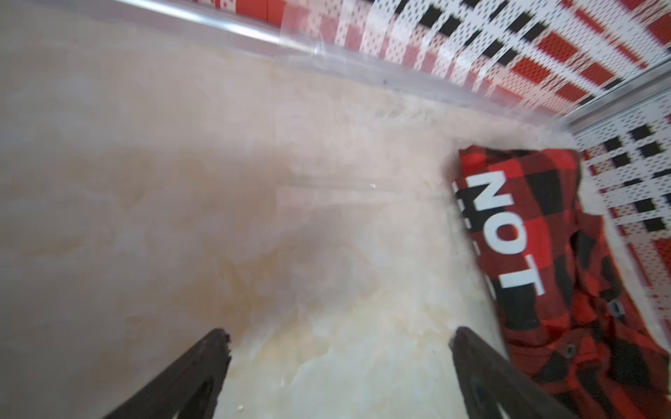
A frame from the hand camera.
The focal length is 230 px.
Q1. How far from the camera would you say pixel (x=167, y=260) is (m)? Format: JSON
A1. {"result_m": 0.126}

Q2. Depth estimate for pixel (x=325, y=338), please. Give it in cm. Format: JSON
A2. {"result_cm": 14.7}

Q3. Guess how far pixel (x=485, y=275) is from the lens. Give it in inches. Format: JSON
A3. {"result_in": 8.5}

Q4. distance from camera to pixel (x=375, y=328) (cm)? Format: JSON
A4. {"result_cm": 16.2}

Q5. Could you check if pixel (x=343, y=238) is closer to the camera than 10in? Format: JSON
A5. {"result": true}

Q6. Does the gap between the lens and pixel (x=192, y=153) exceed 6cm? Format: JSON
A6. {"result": true}

